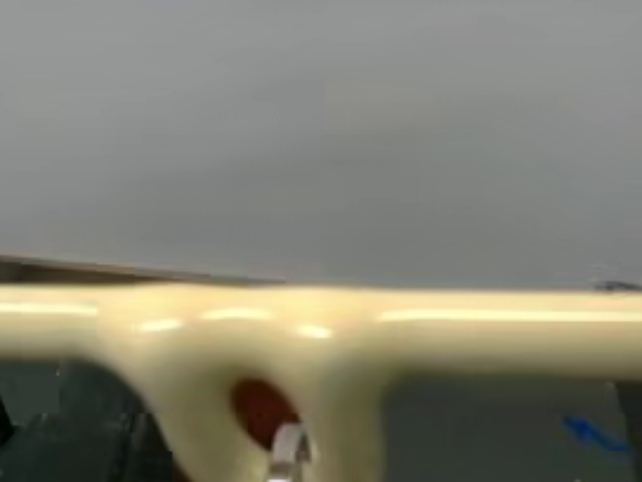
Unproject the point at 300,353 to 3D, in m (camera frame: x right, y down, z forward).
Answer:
(-0.001, 0.007, 0.062)

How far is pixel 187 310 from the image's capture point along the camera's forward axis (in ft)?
0.214

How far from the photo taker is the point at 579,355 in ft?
0.201

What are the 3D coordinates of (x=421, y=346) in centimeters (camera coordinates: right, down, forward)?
(0.7, 0.7, 6.1)

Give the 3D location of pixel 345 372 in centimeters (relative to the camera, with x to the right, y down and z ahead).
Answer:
(0.2, 0.9, 6.2)

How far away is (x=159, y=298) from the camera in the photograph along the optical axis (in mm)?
67

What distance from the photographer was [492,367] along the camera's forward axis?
0.062 m

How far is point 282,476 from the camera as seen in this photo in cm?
6.9

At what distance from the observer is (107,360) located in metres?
0.067

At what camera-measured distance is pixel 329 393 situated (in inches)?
2.48

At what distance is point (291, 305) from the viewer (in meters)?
0.064

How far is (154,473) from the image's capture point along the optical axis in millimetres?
72
